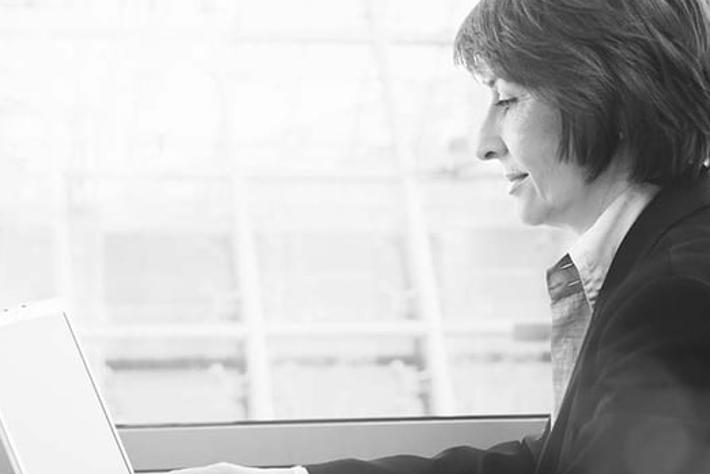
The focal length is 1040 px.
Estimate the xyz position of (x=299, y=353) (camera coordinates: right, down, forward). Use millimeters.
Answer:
(-261, 550, 4921)

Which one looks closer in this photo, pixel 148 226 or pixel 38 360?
pixel 38 360

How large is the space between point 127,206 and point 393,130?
1.27m

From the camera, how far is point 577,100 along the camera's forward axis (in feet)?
3.64

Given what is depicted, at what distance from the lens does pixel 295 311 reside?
489cm

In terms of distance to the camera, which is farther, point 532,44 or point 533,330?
point 533,330

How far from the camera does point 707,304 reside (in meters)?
0.90

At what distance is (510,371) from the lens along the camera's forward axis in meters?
5.06

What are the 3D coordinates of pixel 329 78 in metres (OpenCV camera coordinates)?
(-0.12, -0.73, 4.84)

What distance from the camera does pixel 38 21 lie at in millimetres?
4365

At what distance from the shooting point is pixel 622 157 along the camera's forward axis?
112cm

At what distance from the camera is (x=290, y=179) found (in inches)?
191

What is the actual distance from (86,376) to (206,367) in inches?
142

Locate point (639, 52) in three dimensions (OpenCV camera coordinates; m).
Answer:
(0.29, -0.19, 1.09)

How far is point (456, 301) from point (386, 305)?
0.35 m

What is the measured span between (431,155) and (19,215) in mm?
1870

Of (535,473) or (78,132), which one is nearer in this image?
(535,473)

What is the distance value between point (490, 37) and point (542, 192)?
7.3 inches

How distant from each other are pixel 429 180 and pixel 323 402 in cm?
131

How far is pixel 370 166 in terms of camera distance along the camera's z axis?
4.87 metres

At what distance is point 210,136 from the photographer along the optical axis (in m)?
4.67
